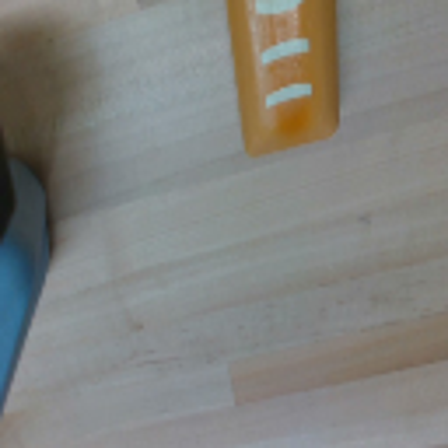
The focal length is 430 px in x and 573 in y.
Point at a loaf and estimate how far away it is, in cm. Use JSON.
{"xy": [285, 71], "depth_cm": 18.7}
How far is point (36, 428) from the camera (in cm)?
32.5
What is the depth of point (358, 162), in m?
0.237
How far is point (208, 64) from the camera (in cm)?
21.2
